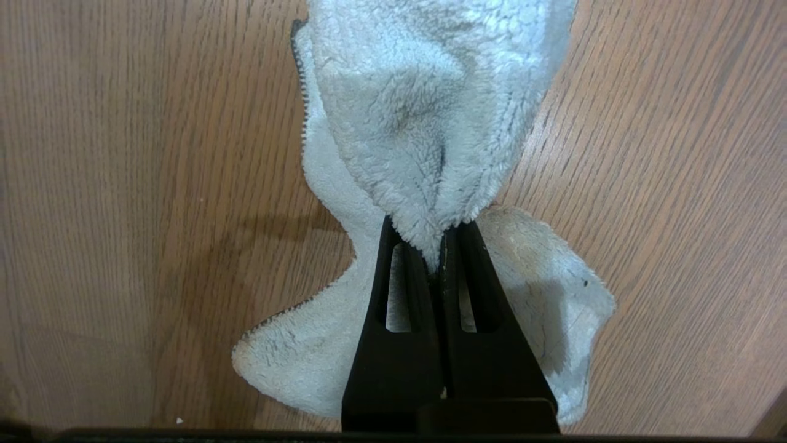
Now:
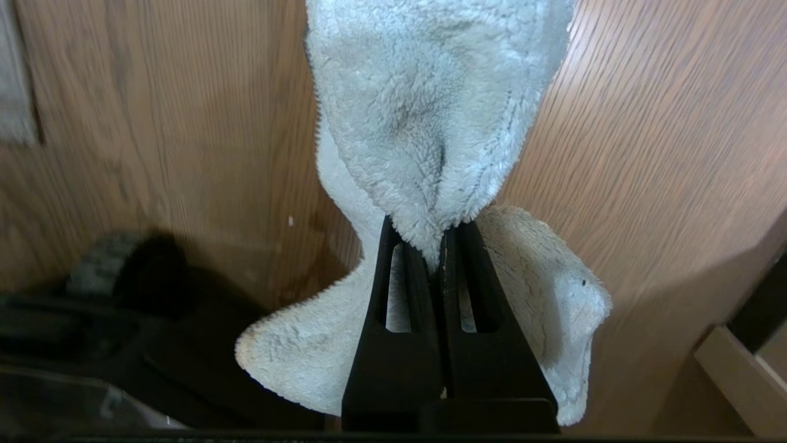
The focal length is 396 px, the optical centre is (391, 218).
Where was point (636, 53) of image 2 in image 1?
hidden
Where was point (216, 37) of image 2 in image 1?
[90, 228]
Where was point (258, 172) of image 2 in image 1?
[141, 368]
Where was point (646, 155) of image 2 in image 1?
[593, 369]
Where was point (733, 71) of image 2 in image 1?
[681, 296]
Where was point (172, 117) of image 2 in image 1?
[33, 306]
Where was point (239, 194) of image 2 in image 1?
[118, 390]
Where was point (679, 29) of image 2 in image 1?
[621, 250]
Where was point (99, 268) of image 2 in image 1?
out of view
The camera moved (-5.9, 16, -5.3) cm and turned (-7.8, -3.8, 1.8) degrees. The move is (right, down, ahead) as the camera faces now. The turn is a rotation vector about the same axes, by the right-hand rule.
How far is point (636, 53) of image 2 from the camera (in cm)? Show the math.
In image 1: hidden, so can't triangulate
Estimated depth: about 39.2 cm
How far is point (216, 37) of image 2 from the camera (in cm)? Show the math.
In image 1: (90, 228)
Lens distortion: small
With the camera's turn undone = (90, 228) rotated by (7.8, 3.8, -1.8) degrees = (128, 183)
Parallax in y = 183 - 37 = 146 px
Pixels from centre = 183 - 218 = -35 px
Depth = (focal length * move down - pixels from centre * move ahead) / parallax = (396 * 16 - (-35) * (-5.3)) / 146 = (6336 - 185.5) / 146 = 6150.5 / 146 = 42.1 cm
